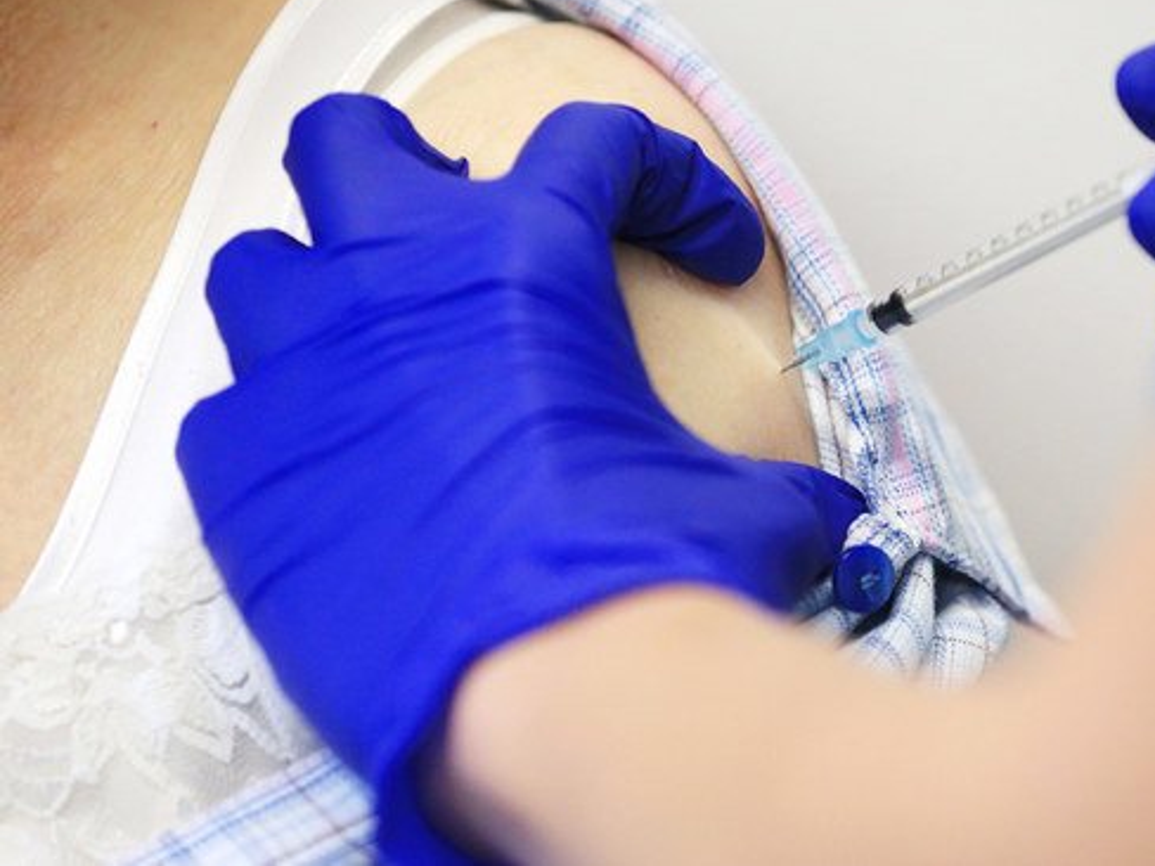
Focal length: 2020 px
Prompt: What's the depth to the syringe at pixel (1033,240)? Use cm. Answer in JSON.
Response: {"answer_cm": 42.3}

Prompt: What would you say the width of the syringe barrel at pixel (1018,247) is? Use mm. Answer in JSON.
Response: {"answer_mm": 8}

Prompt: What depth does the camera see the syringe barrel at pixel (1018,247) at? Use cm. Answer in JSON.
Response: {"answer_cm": 42.5}

